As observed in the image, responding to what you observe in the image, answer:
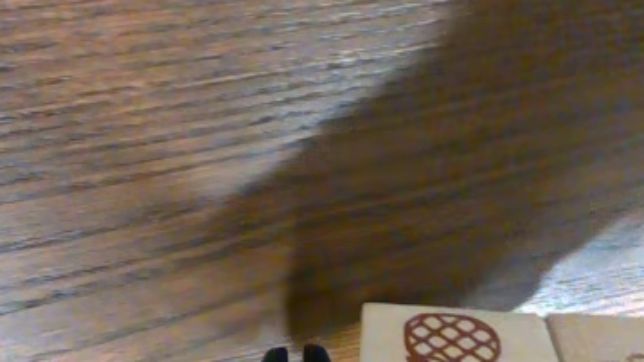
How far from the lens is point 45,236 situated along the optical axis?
80 millimetres

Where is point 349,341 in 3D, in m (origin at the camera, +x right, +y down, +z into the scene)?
(0.005, 0.029, 0.107)

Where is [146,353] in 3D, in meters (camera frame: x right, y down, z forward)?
(-0.029, 0.028, 0.095)

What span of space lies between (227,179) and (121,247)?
0.02 metres

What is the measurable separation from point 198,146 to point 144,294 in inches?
1.01

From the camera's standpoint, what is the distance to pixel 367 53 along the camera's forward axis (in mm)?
83

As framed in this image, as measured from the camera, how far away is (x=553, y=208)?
108 millimetres

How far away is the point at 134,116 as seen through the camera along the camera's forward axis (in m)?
0.08

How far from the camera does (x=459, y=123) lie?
0.09 m

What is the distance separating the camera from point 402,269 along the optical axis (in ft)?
0.34

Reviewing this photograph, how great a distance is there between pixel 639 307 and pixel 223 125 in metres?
0.10

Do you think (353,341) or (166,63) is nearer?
(166,63)

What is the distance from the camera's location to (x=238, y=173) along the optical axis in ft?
0.28

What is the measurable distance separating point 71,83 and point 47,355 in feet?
0.14

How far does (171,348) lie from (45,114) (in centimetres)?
4.4

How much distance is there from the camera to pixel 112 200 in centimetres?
8.1

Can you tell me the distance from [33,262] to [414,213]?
5.9cm

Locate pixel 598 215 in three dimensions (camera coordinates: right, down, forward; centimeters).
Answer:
(5.3, 0.7, 11.3)

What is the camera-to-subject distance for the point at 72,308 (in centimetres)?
8.6

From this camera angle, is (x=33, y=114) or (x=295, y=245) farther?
(x=295, y=245)
